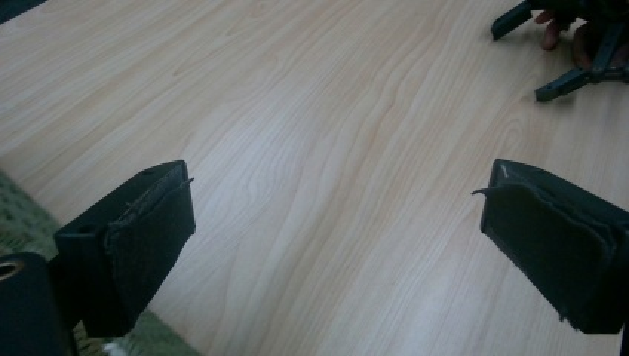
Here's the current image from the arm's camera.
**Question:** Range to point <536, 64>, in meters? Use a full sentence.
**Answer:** Point <536, 64> sits 0.357 meters from the camera.

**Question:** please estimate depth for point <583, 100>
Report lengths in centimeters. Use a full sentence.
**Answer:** Point <583, 100> lies at roughly 33.5 centimeters from the camera.

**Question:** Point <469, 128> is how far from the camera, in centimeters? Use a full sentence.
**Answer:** In this image, the depth of point <469, 128> is roughly 30.4 centimeters.

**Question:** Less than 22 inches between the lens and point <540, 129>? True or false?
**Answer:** true

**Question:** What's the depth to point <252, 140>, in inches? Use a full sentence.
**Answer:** Seen from the camera, point <252, 140> lies at a depth of 11.0 inches.

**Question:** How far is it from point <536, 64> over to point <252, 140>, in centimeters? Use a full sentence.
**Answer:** The segment joining point <536, 64> and point <252, 140> has a length of 32.5 centimeters.

